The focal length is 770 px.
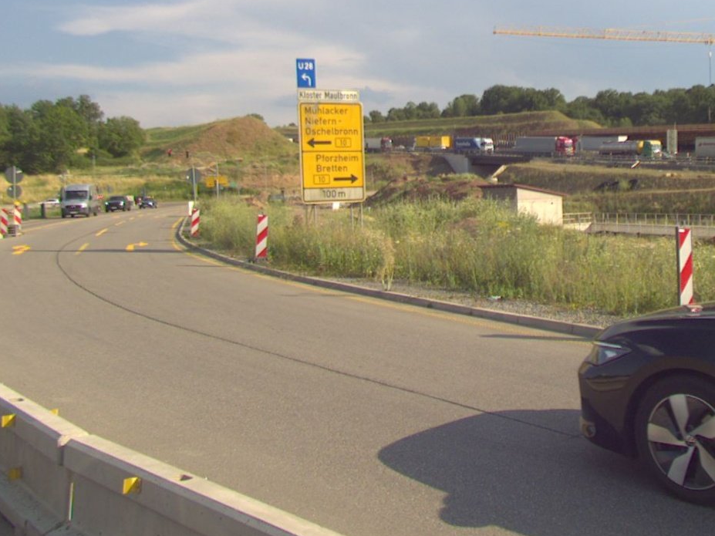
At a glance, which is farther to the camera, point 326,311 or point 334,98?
point 334,98

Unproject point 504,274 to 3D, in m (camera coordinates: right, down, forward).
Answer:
(2.58, 0.13, 13.33)

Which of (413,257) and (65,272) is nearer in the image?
(413,257)

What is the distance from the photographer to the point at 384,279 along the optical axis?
15.5 metres

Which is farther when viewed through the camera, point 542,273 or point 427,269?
point 427,269

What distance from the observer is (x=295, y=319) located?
11016 mm

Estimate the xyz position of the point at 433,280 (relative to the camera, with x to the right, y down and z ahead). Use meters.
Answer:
(1.43, 0.22, 14.37)

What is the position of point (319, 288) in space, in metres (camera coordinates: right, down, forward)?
(-0.69, 0.37, 15.11)

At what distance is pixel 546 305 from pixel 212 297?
5.84 m

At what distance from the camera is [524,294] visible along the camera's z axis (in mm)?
12163

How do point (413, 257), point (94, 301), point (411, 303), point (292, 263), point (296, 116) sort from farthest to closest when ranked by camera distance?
point (296, 116)
point (292, 263)
point (413, 257)
point (94, 301)
point (411, 303)

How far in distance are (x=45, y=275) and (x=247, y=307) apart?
8.14m

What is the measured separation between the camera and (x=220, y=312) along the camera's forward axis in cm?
1185

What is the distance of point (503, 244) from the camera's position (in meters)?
15.5

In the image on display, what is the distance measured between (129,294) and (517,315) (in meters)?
7.46

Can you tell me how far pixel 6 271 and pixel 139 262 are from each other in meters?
3.39

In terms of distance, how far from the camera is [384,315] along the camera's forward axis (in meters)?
11.2

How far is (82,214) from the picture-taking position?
210ft

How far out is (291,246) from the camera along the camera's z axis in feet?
67.8

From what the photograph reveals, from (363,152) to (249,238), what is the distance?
169 inches

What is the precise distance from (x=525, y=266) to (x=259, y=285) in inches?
219

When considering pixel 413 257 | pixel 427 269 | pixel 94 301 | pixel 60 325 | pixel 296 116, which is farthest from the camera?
pixel 296 116

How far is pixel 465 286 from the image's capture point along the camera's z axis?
44.6ft
